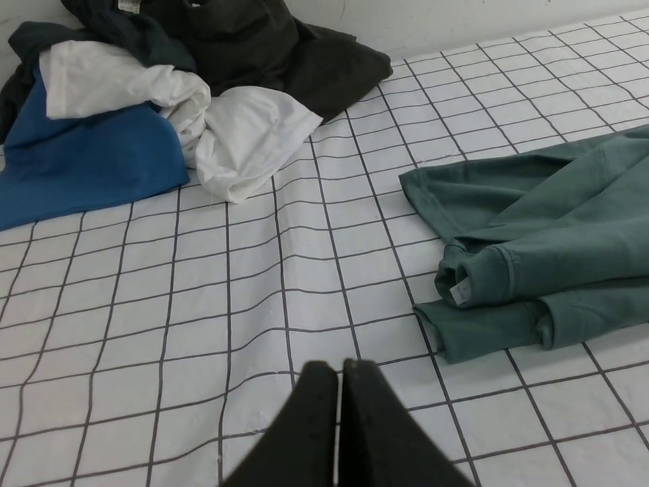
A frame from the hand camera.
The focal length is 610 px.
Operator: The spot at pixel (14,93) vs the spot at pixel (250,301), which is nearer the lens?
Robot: The spot at pixel (250,301)
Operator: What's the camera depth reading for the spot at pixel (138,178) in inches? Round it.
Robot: 25in
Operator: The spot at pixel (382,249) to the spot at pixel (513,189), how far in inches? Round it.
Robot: 5in
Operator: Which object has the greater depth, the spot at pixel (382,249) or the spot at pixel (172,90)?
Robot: The spot at pixel (172,90)
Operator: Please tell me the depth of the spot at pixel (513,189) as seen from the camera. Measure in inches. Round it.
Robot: 21in
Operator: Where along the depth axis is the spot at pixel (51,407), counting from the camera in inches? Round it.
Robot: 17in
